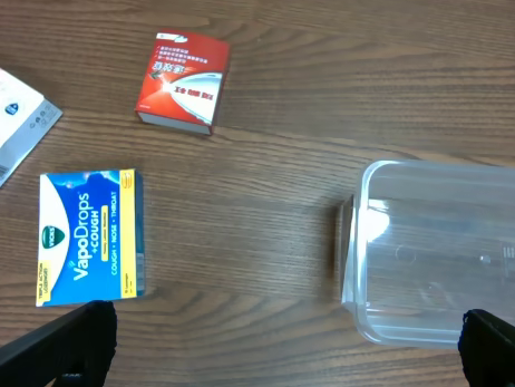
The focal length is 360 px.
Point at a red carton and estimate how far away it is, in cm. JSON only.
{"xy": [185, 76], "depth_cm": 33.6}
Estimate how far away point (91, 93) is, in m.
0.359
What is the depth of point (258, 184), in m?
0.357
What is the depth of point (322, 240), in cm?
35.2
